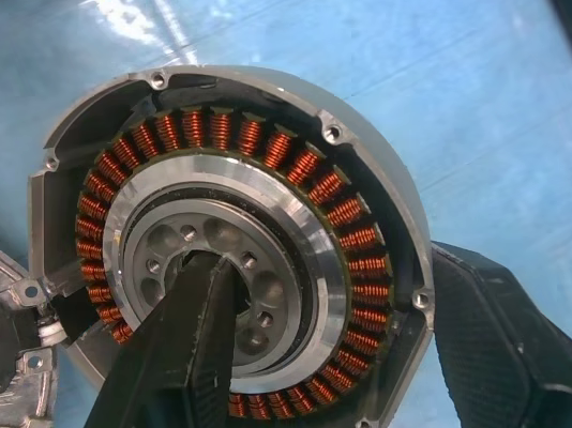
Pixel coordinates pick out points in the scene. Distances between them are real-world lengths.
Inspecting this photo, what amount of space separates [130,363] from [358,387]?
2.19 inches

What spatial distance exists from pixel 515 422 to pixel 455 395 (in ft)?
0.090

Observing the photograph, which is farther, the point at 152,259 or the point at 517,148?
the point at 517,148

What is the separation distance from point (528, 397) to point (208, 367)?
0.153 feet

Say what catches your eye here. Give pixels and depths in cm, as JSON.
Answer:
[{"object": "motor housing", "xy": [237, 261], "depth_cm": 9.0}]

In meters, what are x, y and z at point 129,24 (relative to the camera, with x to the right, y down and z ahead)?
(-0.049, -0.059, 0.130)

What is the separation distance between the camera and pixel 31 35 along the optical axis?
0.415 ft

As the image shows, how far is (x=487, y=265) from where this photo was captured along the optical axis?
0.081m

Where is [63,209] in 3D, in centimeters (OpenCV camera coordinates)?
(-5.6, -0.1, 10.6)

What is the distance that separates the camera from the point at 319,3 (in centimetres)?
14.2

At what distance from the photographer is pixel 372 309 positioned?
89 millimetres

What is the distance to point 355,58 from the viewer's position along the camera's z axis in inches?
5.70

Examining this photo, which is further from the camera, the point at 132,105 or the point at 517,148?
the point at 517,148

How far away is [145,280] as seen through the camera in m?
0.098

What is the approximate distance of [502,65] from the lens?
0.155 meters

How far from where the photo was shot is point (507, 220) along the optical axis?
0.157 m

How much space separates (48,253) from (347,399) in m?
0.080

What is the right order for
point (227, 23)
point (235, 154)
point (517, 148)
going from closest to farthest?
point (235, 154) < point (227, 23) < point (517, 148)
